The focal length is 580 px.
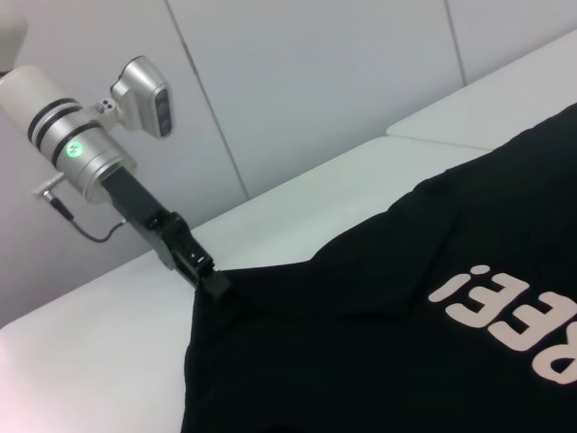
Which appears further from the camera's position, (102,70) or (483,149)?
(102,70)

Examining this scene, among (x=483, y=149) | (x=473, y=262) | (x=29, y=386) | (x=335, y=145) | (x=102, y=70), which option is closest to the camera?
(x=473, y=262)

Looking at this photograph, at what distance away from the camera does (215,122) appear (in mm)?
846

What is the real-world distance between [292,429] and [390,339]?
0.099 m

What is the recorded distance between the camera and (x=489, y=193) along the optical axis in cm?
57.2

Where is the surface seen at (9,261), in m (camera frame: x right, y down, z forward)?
(-0.376, 0.060, 0.796)

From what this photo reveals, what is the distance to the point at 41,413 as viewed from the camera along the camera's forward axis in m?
0.513

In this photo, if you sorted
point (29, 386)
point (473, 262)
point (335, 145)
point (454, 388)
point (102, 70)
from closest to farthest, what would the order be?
point (454, 388) → point (473, 262) → point (29, 386) → point (102, 70) → point (335, 145)

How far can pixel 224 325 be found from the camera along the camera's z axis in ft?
1.691

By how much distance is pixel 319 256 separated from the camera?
57.2 centimetres

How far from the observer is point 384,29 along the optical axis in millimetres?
890

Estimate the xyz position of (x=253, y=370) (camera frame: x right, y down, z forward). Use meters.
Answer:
(-0.027, 0.116, 0.444)

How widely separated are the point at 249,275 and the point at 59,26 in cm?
42.9

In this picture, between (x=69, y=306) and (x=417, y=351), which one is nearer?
(x=417, y=351)

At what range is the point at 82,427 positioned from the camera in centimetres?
47.2

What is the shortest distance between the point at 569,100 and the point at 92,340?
0.618 m

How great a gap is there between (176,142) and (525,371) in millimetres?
603

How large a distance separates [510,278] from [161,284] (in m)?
0.390

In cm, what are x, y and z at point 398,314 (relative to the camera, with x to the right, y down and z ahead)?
(8.3, 7.4, 44.6)

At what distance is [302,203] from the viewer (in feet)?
2.420

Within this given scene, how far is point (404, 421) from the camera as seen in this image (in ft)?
1.145

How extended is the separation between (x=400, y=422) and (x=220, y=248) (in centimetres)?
39.4

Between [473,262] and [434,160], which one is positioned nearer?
[473,262]
